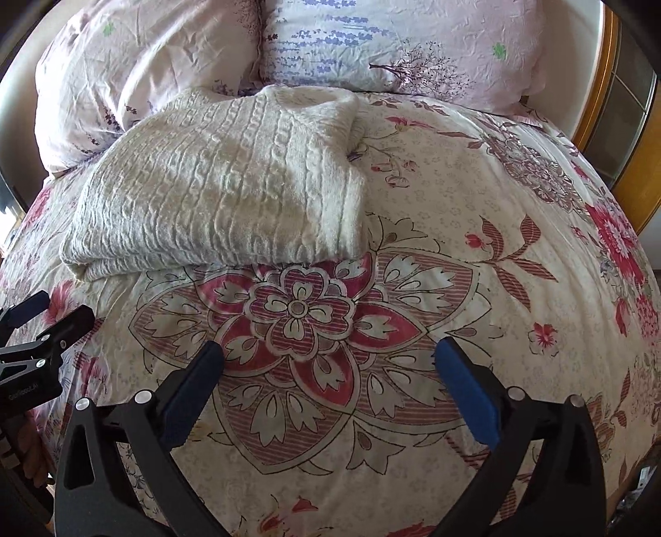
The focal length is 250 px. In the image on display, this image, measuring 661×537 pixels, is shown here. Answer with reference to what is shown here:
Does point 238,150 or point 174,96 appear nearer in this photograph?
point 238,150

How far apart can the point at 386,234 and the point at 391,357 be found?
0.239 feet

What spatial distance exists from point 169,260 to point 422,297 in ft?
0.457

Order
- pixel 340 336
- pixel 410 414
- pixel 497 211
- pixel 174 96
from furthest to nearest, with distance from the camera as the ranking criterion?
1. pixel 174 96
2. pixel 497 211
3. pixel 340 336
4. pixel 410 414

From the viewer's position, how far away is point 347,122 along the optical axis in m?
0.142

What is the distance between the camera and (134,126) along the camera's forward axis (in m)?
0.157

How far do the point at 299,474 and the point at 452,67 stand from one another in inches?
15.52

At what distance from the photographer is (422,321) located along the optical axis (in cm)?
11.8

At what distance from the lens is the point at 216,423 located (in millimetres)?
90

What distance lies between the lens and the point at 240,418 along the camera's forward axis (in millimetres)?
93

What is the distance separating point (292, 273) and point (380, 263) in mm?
48

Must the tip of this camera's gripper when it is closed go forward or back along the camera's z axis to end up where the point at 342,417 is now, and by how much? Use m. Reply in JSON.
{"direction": "back", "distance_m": 0.035}

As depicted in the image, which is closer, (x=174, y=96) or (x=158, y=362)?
(x=158, y=362)

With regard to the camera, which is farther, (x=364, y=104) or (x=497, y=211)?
(x=364, y=104)

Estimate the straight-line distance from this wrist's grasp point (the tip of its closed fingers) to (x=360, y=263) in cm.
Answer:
4.3

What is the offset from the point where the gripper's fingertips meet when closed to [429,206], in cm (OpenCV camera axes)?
(6.7, -7.9, 3.2)

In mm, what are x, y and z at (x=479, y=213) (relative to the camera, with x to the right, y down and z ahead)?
(106, -39, 156)

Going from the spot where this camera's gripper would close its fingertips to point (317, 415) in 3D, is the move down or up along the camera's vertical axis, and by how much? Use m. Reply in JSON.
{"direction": "down", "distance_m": 0.026}

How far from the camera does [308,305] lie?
12.4 centimetres

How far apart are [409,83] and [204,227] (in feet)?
1.026

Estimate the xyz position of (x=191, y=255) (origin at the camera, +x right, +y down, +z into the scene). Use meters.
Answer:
(-0.073, -0.007, 0.119)

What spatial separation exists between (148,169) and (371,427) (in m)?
0.185

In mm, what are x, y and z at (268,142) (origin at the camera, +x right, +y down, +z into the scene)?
(-36, -73, 132)

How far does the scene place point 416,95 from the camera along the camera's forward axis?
0.277m

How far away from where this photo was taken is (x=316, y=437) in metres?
0.089

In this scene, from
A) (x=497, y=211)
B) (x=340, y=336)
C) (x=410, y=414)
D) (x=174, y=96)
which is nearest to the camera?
(x=410, y=414)

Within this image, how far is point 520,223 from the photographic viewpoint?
150mm
